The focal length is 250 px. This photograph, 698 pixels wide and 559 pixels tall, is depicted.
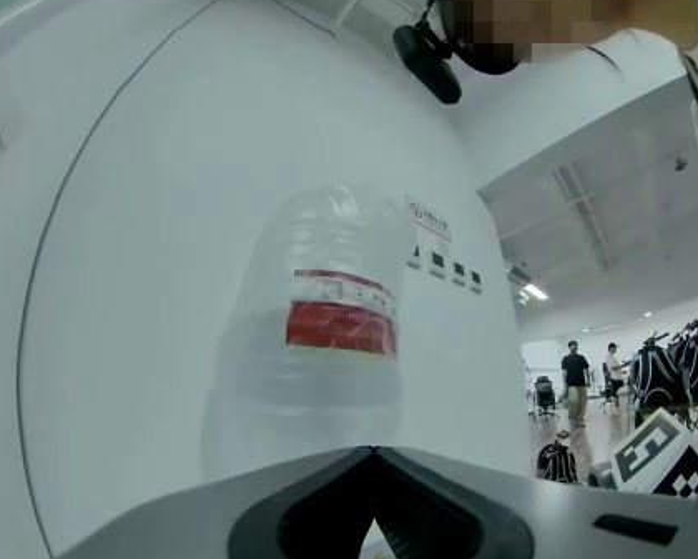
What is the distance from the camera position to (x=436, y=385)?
0.708 metres

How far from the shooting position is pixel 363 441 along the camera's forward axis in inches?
11.34

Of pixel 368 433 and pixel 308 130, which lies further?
pixel 308 130

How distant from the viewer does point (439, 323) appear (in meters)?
0.821

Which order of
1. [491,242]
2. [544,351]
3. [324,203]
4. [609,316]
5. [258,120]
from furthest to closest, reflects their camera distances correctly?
1. [544,351]
2. [609,316]
3. [491,242]
4. [258,120]
5. [324,203]

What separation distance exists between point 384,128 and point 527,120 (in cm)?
106.7

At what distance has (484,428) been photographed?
77.3cm

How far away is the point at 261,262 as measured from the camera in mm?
383

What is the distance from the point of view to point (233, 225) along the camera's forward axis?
54.2 centimetres

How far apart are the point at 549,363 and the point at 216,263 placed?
22.643 ft

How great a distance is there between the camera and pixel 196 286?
1.497ft

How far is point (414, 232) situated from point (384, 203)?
98mm

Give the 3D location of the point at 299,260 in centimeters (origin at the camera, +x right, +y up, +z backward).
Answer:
(-6.8, 2.7, -35.1)

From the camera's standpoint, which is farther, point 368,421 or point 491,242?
point 491,242

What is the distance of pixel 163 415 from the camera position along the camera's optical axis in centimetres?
34.1

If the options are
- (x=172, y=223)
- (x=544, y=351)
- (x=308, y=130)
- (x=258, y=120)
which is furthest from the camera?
(x=544, y=351)

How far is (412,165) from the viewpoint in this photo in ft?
3.590

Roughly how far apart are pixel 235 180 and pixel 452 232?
912 millimetres

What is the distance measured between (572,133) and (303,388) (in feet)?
5.642

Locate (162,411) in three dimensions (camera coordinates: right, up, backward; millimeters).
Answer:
(-325, -208, -342)

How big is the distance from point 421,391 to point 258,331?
0.543 m

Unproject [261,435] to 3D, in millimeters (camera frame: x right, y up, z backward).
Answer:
(-116, -191, -273)

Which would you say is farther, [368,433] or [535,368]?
[535,368]
